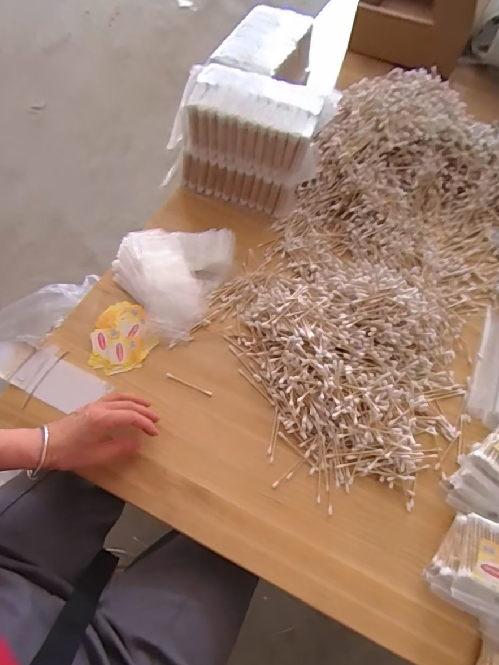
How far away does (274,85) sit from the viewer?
2.119 feet

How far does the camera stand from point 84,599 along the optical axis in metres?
0.37

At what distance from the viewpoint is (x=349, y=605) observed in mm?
391

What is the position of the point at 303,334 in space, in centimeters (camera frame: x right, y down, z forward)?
(6.8, 0.6, 51.0)

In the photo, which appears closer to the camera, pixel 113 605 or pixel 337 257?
pixel 113 605

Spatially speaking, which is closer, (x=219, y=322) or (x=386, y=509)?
(x=386, y=509)

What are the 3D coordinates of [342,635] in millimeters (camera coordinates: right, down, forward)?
(187, 607, 709)

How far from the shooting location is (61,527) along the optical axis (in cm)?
44.3

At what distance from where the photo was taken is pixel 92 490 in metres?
0.49

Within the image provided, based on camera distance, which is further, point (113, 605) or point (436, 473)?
point (436, 473)

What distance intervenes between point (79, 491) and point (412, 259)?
59.4 centimetres

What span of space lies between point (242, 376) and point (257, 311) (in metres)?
0.09

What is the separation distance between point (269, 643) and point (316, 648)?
95 mm

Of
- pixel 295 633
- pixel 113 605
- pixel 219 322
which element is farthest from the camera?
pixel 295 633

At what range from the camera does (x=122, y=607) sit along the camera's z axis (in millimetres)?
375

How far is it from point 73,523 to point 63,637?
16.1cm

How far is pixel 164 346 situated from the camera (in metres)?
0.54

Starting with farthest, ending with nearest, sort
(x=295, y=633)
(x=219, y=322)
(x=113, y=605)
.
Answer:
(x=295, y=633), (x=219, y=322), (x=113, y=605)

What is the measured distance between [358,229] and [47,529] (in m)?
0.62

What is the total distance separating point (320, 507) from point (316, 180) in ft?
1.75

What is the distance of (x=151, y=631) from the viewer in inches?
13.87

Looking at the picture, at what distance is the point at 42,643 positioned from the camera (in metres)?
0.28

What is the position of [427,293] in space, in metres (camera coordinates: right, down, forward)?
(0.267, -0.053, 0.619)
